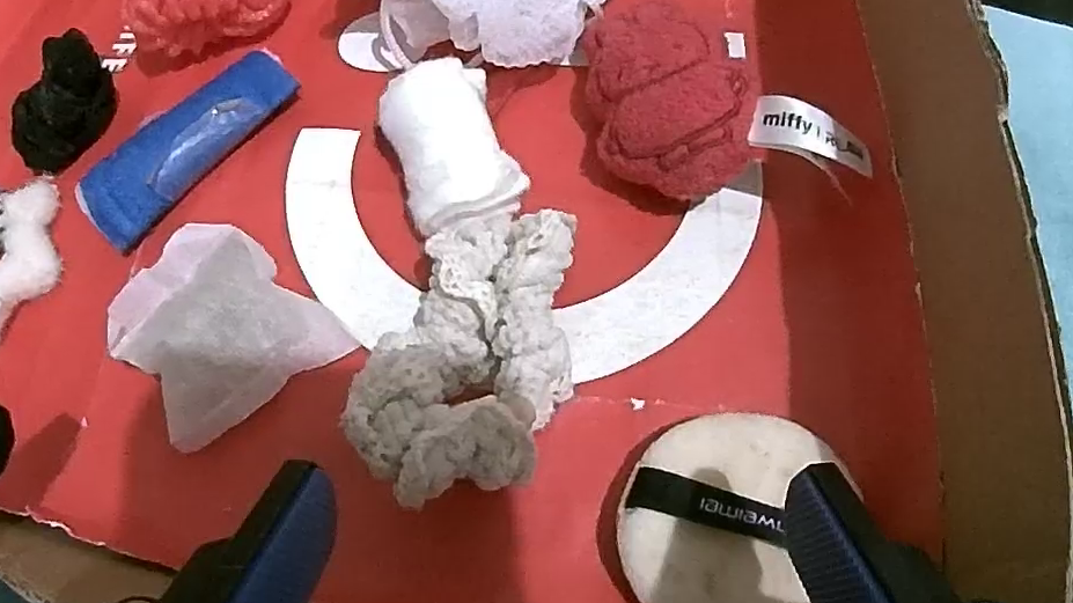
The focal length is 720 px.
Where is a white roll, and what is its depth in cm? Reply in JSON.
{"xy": [453, 149], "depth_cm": 17.8}
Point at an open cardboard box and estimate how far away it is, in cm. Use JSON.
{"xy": [968, 196], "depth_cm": 12.4}
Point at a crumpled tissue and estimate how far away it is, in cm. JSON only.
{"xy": [215, 323], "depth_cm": 15.9}
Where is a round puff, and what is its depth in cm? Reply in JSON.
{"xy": [713, 554], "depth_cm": 13.5}
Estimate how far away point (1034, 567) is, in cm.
8.5
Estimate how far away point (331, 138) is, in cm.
20.4
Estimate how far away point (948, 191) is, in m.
0.133
